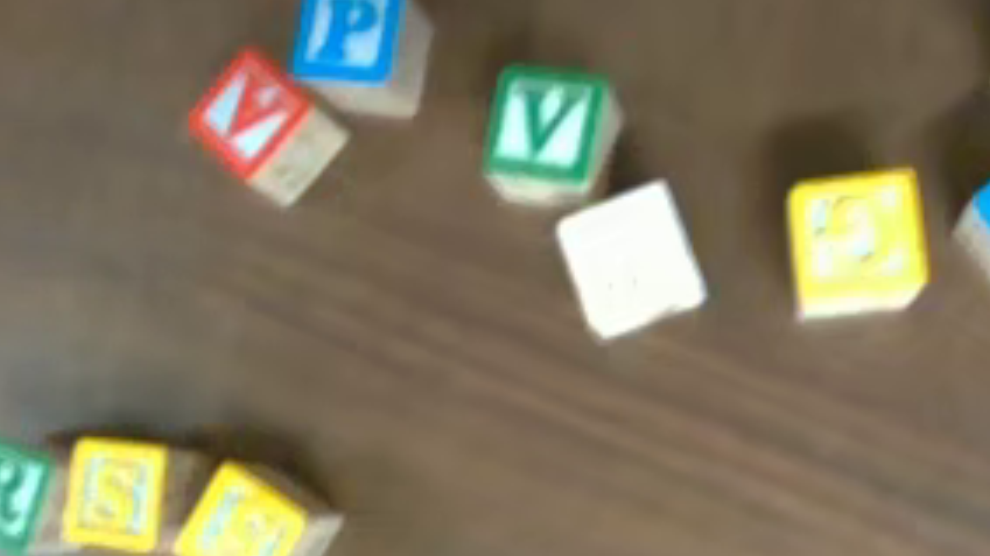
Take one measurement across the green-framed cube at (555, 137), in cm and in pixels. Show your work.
Real size ≈ 3.4 cm
Opposite edges: (492, 129), (613, 146)
Apparent size = √((613 − 492)² + (146 − 129)²) = 122 px
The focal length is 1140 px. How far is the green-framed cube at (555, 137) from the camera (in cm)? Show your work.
Distance = focal length × real size ÷ apparent size = 1140 × 3.4 ÷ 122 = 31.8 cm
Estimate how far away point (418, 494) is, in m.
0.342
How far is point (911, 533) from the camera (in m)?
0.306
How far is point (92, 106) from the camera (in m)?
0.386
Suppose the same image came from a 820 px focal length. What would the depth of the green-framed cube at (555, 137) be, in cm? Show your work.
Distance = focal length × real size ÷ apparent size = 820 × 3.4 ÷ 122 = 22.9 cm
